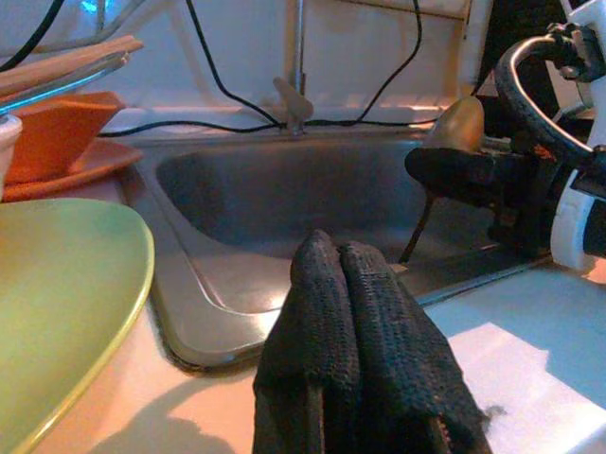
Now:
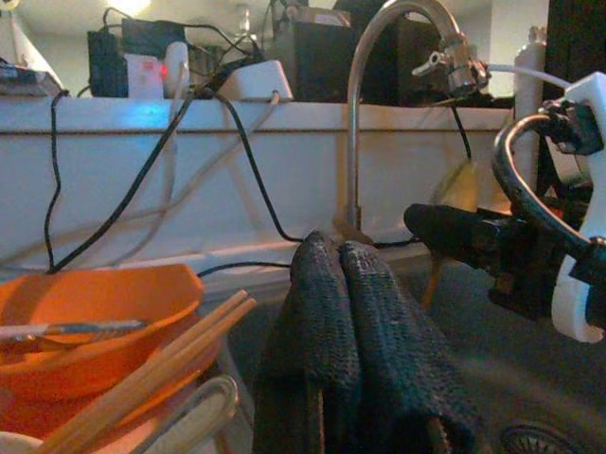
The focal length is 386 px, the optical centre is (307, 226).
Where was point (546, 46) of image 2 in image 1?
out of view
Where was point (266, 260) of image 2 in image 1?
[212, 122]
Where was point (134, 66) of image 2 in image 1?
out of view
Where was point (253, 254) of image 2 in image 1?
[196, 114]
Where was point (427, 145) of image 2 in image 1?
[382, 19]
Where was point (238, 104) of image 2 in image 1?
out of view
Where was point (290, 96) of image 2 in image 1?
out of view
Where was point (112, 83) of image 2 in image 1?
out of view
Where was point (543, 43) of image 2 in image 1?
out of view
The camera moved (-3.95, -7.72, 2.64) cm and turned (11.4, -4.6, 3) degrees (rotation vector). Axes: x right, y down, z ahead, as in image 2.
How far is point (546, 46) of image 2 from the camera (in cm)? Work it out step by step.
Match in image 1: out of view, so can't triangulate
Depth by eye ≈ 57.6 cm
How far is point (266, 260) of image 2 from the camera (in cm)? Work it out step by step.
Match in image 1: (212, 122)
Lens distortion: small
With the camera's turn undone = (212, 122) rotated by (-11.4, 4.6, -3) degrees = (244, 206)
Parallax in y = 206 - 260 = -54 px
Pixels from centre = 206 - 226 = -20 px
Depth = (focal length * move down - pixels from centre * move ahead) / parallax = (386 * (-7.72) - (-20) * 2.64) / (-54) = (-2979.92 - (-52.8)) / (-54) = -2927.12 / (-54) = 54.2 cm
